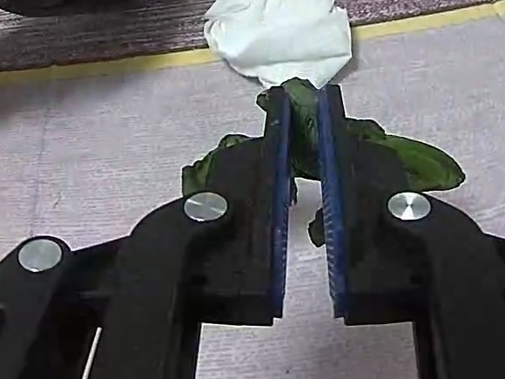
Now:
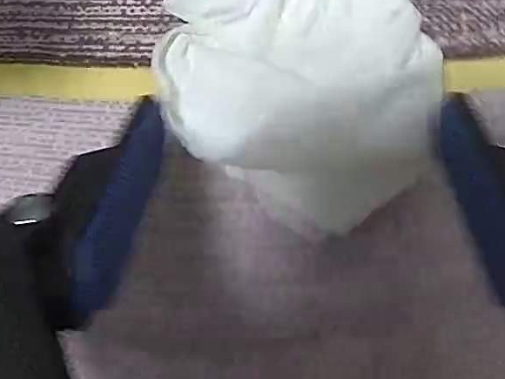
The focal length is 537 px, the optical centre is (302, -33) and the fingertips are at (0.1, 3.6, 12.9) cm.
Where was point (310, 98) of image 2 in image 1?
[281, 30]
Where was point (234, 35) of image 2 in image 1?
[242, 16]
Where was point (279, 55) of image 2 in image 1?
[265, 20]
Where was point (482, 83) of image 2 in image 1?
[378, 32]
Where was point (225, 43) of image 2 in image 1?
[238, 19]
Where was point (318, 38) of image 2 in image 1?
[283, 9]
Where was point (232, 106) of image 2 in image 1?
[246, 42]
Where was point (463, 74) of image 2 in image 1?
[367, 30]
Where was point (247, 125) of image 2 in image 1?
[254, 48]
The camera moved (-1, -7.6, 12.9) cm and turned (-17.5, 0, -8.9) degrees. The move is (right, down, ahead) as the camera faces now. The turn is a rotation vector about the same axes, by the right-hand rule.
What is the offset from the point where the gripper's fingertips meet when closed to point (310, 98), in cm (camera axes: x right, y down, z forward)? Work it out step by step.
Match in image 1: (281, 30)
Lens distortion: small
Without the rotation = (281, 30) rotated by (17.5, 0, 8.9) degrees = (284, -139)
Parallax in y = -139 - 98 = -237 px
Pixels from centre = -139 - (-33) = -106 px
Depth = (focal length × move down - pixels from centre × move ahead) / parallax = (537 × (-7.6) - (-106) × 12.9) / (-237) = (-4081.2 - (-1367.4)) / (-237) = -2713.8 / (-237) = 11.5 cm
Right of the camera = (x - centre x) × depth / focal length = (310 - 302) × 11.5 / 537 = 0.2 cm
Down from the camera = (y - centre y) × depth / focal length = (98 - (-33)) × 11.5 / 537 = 2.8 cm
From the fingertips = (right, down, depth) - fingertips = (0.2, 2.8, 11.5) - (0.1, 3.6, 12.9) = (0.1, -0.8, -1.4) cm
Between the fingers? maybe
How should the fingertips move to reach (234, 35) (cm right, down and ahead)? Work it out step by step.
Match in image 1: (242, 16)
Lens distortion: small
Without the rotation = (242, 16) rotated by (17.5, 0, 8.9) degrees = (247, -160)
Parallax in y = -160 - 35 = -195 px
Pixels from centre = -160 - (-33) = -127 px
Depth = (focal length × move down - pixels from centre × move ahead) / parallax = (537 × (-7.6) - (-127) × 12.9) / (-195) = (-4081.2 - (-1638.3)) / (-195) = -2442.9 / (-195) = 12.5 cm
Right of the camera = (x - centre x) × depth / focal length = (234 - 302) × 12.5 / 537 = -1.6 cm
Down from the camera = (y - centre y) × depth / focal length = (35 - (-33)) × 12.5 / 537 = 1.6 cm
From the fingertips = (right, down, depth) - fingertips = (-1.6, 1.6, 12.5) - (0.1, 3.6, 12.9) = (-1.7, -2.0, -0.4) cm
Between the fingers? no
